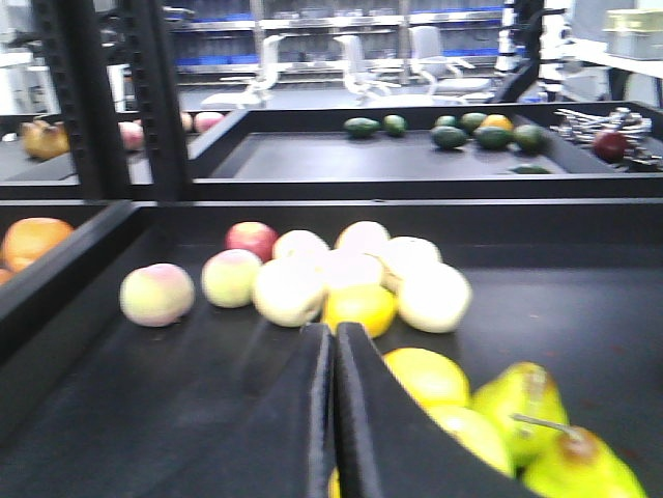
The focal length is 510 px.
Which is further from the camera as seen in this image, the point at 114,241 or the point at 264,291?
the point at 114,241

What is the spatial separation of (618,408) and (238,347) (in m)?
0.396

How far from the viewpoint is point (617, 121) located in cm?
142.4

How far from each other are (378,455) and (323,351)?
3.4 centimetres

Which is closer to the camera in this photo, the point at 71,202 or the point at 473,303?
the point at 473,303

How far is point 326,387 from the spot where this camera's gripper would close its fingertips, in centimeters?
2.8

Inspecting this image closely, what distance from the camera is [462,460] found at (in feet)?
0.222

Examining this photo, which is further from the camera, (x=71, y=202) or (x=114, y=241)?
(x=71, y=202)

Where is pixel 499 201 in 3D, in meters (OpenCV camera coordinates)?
(0.269, -0.050, 0.815)

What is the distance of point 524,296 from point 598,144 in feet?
2.218

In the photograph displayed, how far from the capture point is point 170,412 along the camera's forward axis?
0.505 m

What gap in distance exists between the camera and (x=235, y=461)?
65 mm

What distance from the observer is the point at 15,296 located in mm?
585

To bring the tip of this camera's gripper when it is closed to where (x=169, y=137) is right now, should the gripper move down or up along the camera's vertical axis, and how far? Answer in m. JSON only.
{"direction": "up", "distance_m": 0.188}

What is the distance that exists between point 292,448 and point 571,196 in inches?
36.84

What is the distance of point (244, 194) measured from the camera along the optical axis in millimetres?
936

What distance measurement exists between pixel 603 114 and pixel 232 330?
1367mm

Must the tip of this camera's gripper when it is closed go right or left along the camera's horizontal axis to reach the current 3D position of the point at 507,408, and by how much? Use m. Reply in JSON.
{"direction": "right", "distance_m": 0.138}

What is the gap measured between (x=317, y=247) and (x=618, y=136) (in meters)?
0.845

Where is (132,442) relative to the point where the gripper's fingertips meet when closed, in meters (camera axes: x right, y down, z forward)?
(-0.179, 0.160, 0.350)

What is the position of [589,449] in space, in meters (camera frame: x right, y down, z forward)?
(0.171, 0.142, 0.340)

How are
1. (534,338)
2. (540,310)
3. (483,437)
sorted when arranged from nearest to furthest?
(483,437)
(534,338)
(540,310)

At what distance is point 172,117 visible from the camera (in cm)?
85.1

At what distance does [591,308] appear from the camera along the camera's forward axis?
2.127 feet

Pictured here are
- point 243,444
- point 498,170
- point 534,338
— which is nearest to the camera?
point 243,444

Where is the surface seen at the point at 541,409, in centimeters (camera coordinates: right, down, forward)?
(16.2, 13.5, 39.7)

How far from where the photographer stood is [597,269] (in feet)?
2.435
